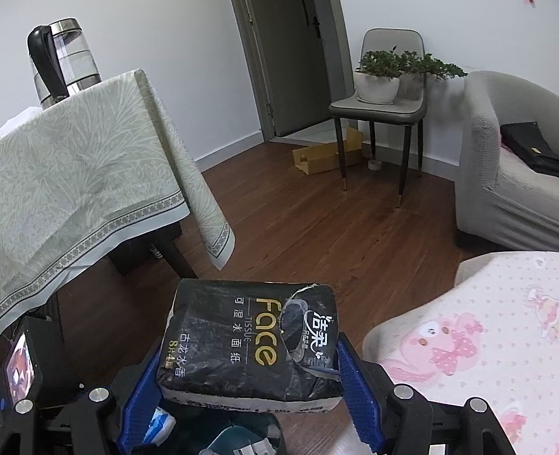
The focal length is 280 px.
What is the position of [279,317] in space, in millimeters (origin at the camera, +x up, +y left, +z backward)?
(-36, 0, -107)

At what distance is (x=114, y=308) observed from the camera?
923mm

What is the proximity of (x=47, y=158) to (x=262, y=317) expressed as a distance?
16.83 inches

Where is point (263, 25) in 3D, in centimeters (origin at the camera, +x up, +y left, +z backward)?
(164.2, 7.7, -181.1)

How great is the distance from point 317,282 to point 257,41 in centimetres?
191.7

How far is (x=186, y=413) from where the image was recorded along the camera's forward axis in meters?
0.44

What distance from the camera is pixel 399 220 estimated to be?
3.693 ft

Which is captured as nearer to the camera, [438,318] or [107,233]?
[438,318]

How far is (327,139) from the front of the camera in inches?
82.29

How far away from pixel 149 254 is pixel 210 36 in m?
1.58

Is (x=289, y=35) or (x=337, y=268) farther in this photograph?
(x=289, y=35)

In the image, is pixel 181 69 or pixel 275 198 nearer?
pixel 275 198

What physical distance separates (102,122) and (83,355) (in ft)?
2.78

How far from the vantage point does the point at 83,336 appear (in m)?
0.82

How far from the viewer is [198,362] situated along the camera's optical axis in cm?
8.9

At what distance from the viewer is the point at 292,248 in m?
1.07

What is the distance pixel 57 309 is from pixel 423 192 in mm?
1894

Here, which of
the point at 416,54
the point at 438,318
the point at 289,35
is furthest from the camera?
the point at 289,35

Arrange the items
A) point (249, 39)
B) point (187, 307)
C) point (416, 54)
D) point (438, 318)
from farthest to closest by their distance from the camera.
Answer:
point (249, 39) → point (416, 54) → point (438, 318) → point (187, 307)

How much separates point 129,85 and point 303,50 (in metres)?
2.33

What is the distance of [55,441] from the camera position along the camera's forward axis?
0.04m

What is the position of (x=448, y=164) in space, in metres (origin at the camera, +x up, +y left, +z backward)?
(0.379, -0.951, -1.336)

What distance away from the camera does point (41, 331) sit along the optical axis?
0.14 meters
